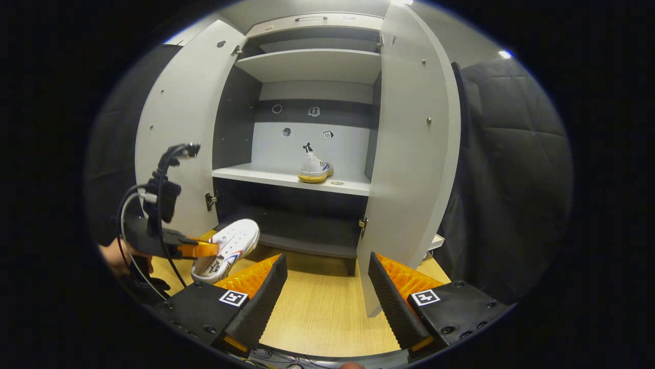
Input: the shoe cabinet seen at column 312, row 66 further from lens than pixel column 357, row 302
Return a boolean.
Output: true
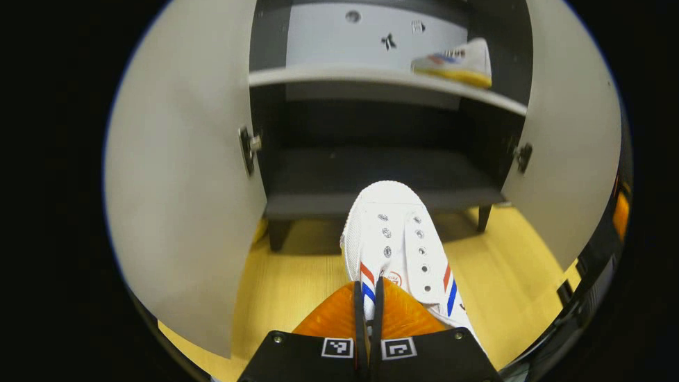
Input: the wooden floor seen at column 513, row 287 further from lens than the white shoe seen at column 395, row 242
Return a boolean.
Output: true
